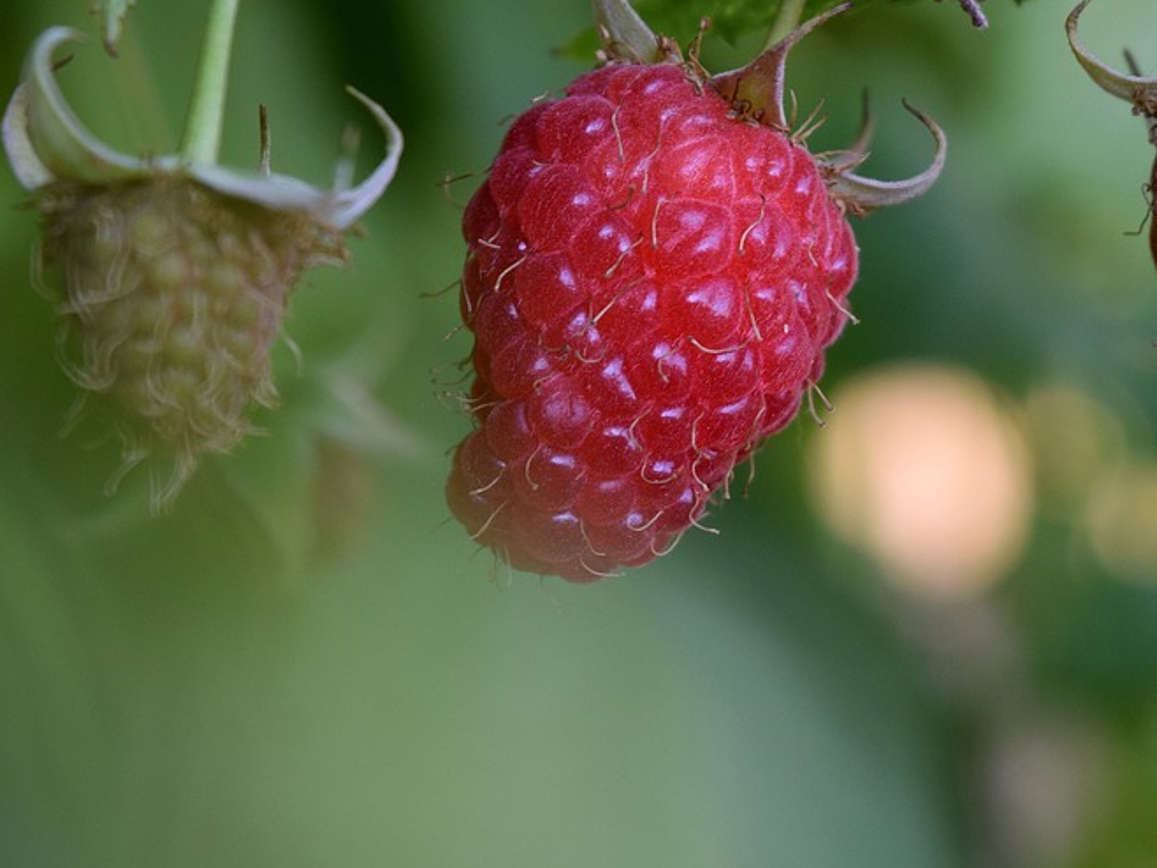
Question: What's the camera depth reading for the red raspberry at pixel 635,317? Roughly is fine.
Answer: 13 cm

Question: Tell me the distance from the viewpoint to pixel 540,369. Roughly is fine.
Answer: 13 cm

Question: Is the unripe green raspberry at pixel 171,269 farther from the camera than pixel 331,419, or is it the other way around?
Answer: pixel 331,419

